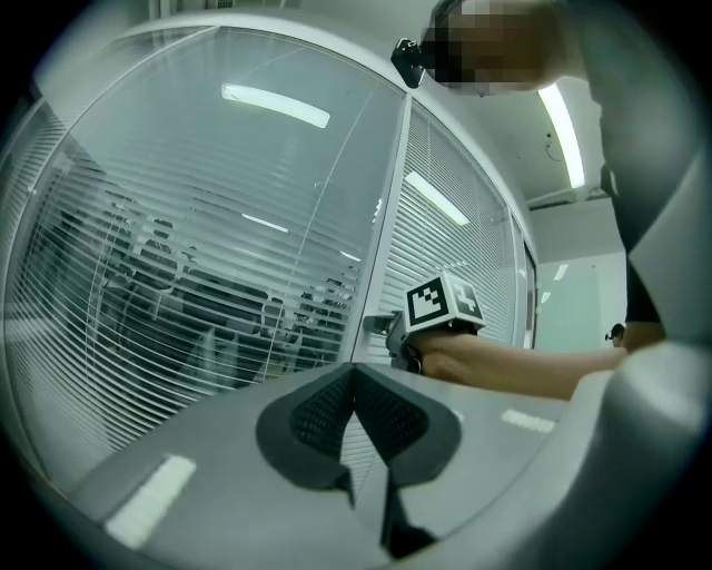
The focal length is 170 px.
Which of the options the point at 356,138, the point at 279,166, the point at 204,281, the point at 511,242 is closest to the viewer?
the point at 204,281

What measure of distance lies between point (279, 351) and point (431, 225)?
549 millimetres

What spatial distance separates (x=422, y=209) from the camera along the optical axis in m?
0.495

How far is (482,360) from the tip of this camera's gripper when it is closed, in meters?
0.118

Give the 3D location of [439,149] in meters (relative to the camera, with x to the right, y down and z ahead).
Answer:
(0.398, -0.636, 0.624)

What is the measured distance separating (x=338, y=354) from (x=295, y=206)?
0.328 m

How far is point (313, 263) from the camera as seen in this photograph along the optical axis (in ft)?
1.098

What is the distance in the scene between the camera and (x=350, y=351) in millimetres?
337

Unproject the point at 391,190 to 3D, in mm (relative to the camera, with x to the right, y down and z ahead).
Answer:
(94, -251, 417)

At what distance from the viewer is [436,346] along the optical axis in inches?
6.66

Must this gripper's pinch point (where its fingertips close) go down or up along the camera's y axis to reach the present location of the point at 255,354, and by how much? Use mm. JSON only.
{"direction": "down", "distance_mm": 79}

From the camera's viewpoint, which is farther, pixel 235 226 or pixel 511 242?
pixel 511 242

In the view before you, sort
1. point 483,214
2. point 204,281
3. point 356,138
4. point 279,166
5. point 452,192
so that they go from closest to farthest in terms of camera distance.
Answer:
point 204,281, point 279,166, point 356,138, point 452,192, point 483,214

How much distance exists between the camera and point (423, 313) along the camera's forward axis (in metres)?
0.188

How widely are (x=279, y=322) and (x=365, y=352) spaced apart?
7.33 inches

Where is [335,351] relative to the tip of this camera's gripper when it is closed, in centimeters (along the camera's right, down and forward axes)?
(-5.2, 9.1, 23.1)

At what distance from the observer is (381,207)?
16.17 inches

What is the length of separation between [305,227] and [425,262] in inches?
13.70

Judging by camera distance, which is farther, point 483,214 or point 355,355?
point 483,214

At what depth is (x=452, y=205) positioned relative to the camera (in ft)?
1.923

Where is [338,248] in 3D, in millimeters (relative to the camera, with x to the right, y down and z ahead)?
(-38, -76, 362)

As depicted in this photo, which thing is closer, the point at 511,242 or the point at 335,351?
the point at 335,351

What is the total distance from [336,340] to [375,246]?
0.228m

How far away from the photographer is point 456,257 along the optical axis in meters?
0.557

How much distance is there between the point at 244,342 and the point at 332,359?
17.7 cm

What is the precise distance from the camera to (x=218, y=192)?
25.1 cm

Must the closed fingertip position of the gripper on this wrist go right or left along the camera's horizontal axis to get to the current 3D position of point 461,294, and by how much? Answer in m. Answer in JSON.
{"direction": "right", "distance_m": 0.119}
